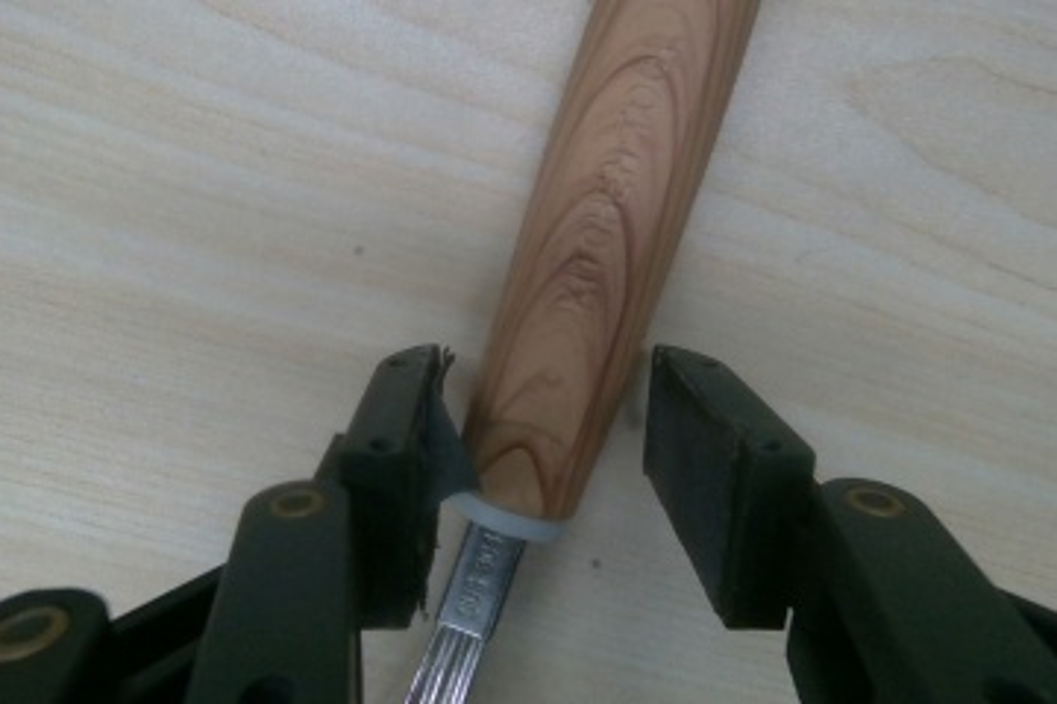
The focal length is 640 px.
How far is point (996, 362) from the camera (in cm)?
11.7
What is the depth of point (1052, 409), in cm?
11.9
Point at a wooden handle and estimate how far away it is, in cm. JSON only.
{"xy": [659, 60], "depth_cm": 7.9}
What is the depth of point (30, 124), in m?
0.115
